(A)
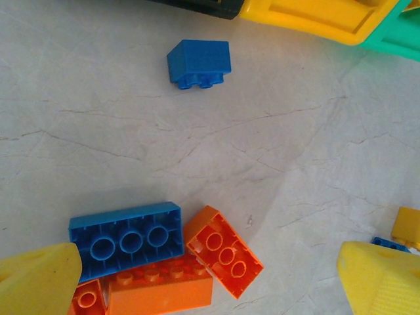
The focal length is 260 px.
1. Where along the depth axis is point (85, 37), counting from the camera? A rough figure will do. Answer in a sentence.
That's 6 inches.
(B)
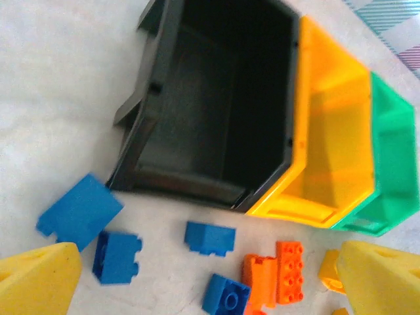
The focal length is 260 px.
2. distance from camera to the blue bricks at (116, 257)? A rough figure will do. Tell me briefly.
6 inches from the camera.
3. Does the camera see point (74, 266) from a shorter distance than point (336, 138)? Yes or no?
yes
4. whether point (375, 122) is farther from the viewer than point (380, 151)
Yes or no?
no
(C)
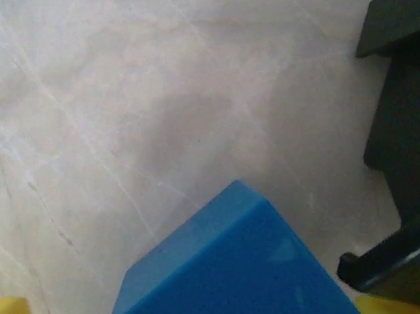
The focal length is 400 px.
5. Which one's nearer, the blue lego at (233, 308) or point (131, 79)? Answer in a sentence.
The blue lego at (233, 308) is in front.
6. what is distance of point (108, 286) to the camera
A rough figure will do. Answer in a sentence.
The camera is 4 inches from point (108, 286).
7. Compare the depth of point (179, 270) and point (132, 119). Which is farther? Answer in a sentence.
I'd go with point (132, 119).
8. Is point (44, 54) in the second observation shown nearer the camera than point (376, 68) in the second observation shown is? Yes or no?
yes
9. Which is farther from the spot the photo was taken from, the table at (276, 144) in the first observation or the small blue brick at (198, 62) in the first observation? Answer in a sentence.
That would be the table.
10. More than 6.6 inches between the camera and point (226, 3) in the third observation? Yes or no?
no
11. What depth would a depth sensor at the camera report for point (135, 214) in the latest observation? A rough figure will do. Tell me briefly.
Estimated at 4 inches.
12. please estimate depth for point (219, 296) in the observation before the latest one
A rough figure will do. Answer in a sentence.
I'd estimate 8 inches.
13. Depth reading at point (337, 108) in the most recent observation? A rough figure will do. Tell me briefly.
Roughly 4 inches from the viewpoint.
